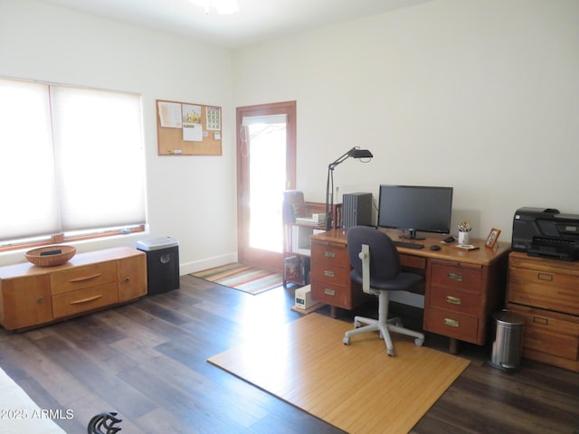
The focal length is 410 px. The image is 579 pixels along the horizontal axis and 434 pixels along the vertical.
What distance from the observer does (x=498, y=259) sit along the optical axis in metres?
2.85

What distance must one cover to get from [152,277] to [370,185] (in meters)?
2.36

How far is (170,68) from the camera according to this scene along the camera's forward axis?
4.50 meters

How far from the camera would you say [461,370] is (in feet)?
8.88

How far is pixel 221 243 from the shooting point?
5266 mm

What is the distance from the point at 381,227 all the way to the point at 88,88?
10.0 ft

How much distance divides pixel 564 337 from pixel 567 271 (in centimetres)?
44

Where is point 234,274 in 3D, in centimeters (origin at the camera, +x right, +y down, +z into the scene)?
(-66, 69, 489)

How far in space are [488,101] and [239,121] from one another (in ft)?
9.60

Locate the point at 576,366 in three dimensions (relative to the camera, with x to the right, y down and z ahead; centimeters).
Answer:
(188, 98, 267)

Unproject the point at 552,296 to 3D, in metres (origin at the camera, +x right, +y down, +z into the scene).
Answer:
(1.73, 0.52, 2.68)

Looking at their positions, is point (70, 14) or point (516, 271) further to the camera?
point (70, 14)

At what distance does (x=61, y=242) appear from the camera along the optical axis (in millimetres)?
3865

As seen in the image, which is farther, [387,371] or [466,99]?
[466,99]

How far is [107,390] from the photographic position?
2.48 metres

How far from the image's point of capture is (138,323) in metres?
3.49

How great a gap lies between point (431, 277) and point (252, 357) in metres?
1.41

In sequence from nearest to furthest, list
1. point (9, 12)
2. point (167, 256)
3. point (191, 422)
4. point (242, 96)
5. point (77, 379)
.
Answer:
point (191, 422), point (77, 379), point (9, 12), point (167, 256), point (242, 96)

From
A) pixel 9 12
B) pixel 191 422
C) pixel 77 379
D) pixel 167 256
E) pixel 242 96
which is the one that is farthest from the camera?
pixel 242 96

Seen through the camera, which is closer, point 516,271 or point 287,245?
point 516,271

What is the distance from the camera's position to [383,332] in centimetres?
303

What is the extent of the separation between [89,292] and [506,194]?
11.8 feet

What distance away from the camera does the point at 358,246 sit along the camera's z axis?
2.93 m
